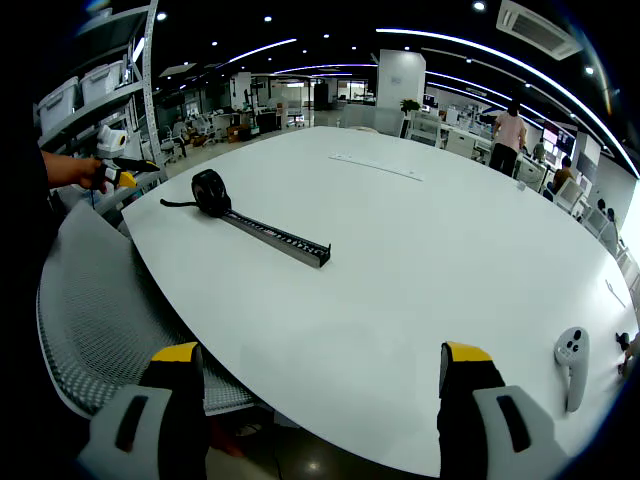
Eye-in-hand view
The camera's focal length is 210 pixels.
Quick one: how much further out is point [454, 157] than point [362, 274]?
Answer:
Estimated 54.1 cm.
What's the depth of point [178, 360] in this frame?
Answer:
Approximately 7.6 cm.
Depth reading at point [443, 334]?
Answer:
The camera is 19.8 cm from point [443, 334].
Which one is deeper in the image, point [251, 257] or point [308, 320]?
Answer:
Looks like point [251, 257].
